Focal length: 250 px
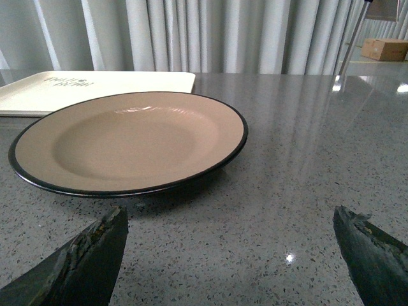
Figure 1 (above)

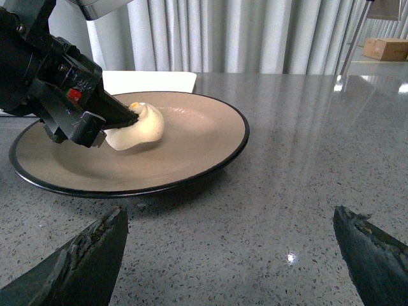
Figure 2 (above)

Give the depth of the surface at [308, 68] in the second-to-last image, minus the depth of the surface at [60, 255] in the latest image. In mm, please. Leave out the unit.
623
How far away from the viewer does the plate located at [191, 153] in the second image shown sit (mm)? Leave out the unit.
279
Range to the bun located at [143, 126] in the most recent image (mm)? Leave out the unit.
243
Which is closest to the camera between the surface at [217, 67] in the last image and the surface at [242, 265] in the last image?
surface at [242, 265] in the last image
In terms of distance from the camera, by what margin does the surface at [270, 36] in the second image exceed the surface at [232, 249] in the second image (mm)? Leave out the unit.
454
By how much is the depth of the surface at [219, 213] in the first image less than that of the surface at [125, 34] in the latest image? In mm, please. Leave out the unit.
434
